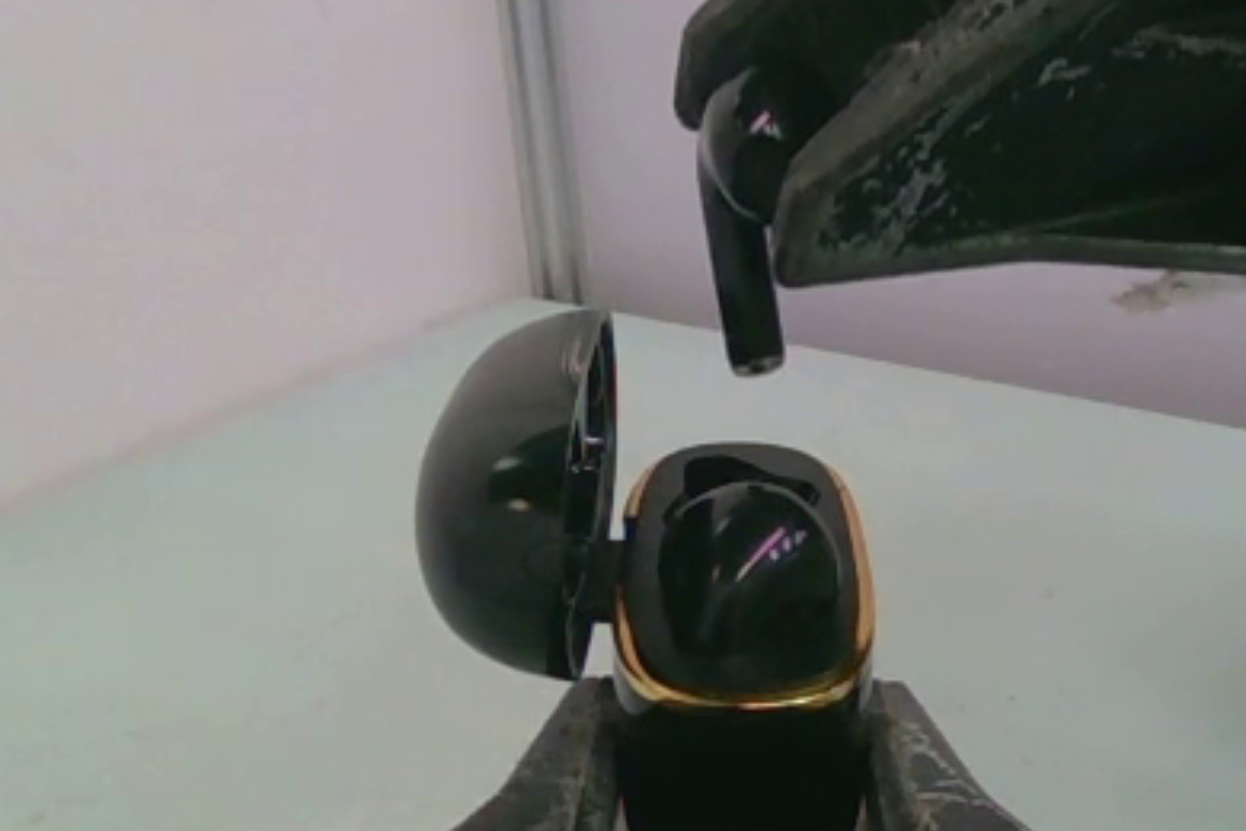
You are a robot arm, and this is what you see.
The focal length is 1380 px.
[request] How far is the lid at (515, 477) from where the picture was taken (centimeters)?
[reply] Roughly 11.0 cm
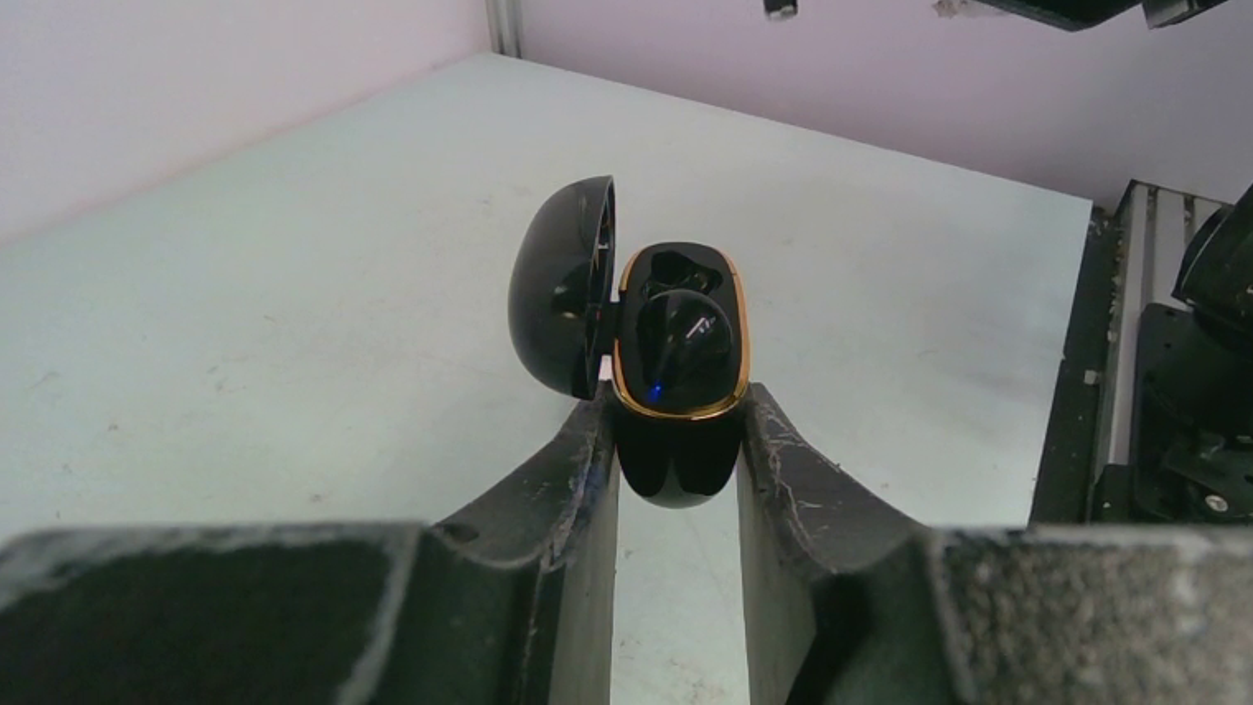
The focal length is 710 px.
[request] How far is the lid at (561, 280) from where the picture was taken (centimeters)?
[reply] Roughly 10.9 cm
